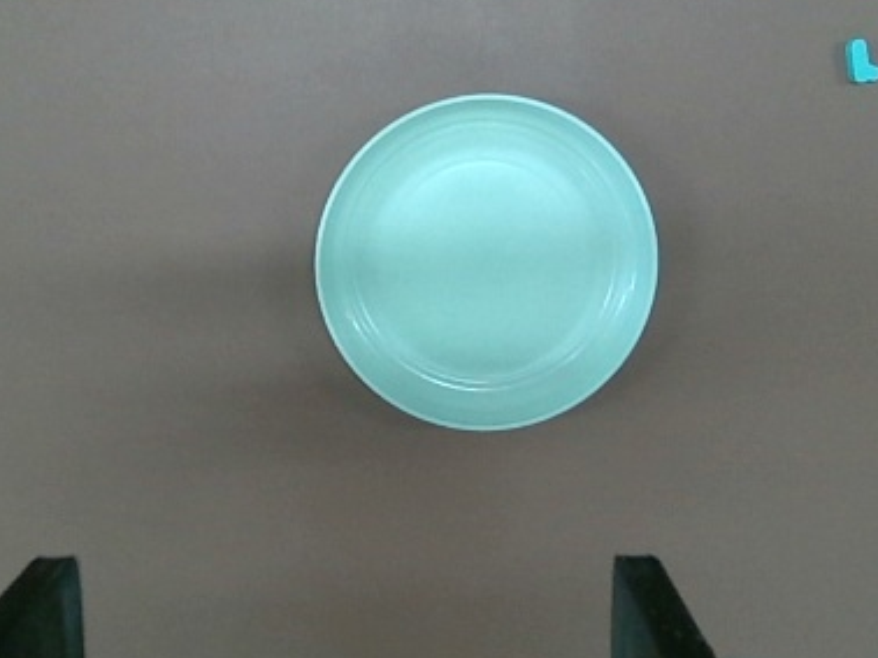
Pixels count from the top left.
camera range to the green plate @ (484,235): 54.0 cm.
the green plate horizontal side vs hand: Right.
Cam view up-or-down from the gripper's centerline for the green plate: Up.
